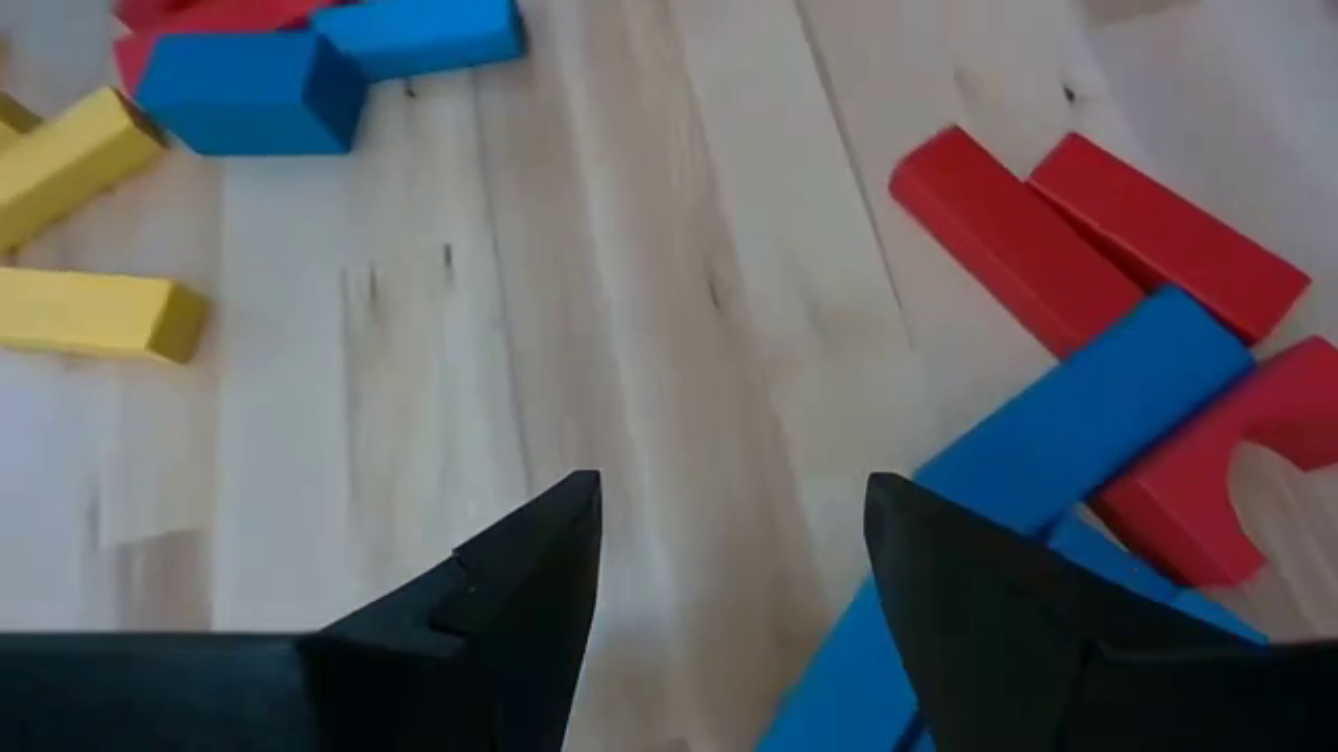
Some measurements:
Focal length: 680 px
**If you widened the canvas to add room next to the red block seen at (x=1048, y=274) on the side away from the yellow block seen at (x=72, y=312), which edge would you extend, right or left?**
Right.

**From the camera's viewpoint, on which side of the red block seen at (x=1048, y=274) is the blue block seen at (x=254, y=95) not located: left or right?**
Right.

